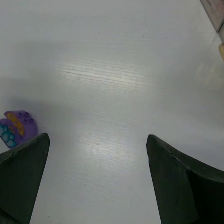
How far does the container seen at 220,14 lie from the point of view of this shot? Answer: 21.9 cm
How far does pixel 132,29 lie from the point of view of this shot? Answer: 29.4 cm
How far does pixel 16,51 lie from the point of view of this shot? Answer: 36.7 cm
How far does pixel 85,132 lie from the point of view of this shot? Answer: 32.9 cm
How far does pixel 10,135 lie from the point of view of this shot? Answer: 34.3 cm
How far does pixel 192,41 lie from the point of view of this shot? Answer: 26.9 cm
